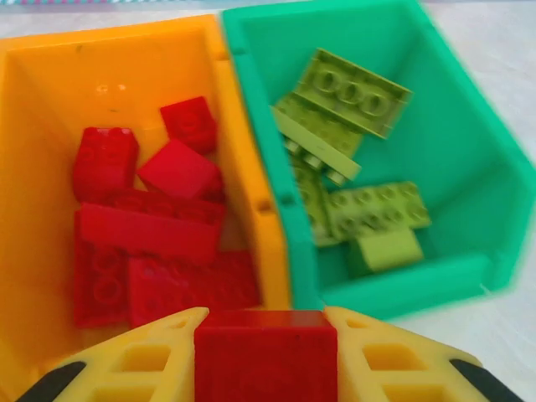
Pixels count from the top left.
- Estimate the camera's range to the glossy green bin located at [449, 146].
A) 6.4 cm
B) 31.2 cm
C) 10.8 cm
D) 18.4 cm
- D
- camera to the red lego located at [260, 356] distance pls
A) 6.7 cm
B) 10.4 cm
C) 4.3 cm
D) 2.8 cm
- A
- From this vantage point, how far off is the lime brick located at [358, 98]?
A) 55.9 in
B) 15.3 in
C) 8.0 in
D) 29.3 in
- C
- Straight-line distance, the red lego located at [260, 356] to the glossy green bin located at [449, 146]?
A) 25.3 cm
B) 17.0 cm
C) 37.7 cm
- B
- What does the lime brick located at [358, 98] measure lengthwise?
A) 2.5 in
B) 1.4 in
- A
